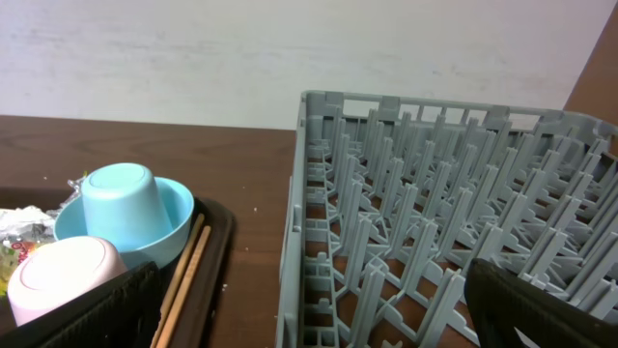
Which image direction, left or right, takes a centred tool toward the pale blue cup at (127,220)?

Left

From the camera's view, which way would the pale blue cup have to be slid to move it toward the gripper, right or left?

Right

